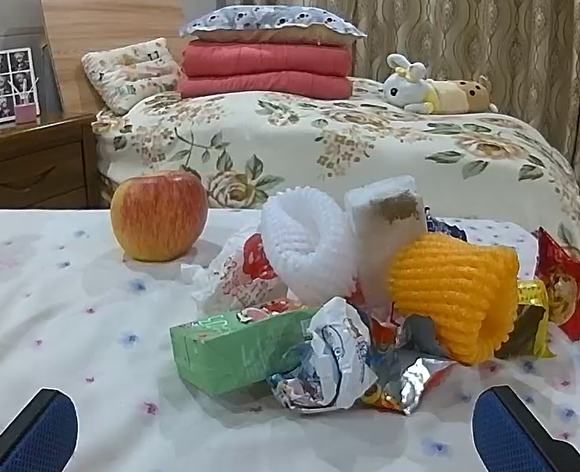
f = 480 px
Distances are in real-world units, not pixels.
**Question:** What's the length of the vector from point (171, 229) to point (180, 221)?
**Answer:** 1.0 centimetres

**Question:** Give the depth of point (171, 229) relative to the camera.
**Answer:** 41.2 centimetres

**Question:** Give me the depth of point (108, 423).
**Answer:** 23.3 centimetres

